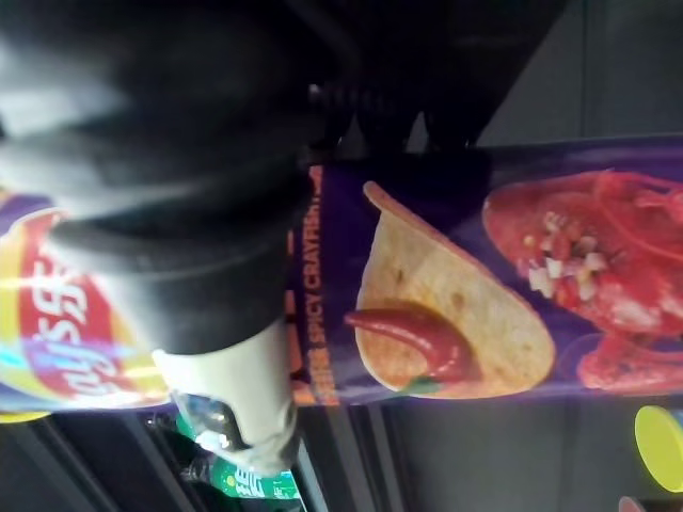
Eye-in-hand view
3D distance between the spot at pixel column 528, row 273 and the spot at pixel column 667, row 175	1.6 inches.
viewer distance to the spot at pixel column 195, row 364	2.5 inches.
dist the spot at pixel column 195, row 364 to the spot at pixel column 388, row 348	1.7 inches.
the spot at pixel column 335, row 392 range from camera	3.1 inches.
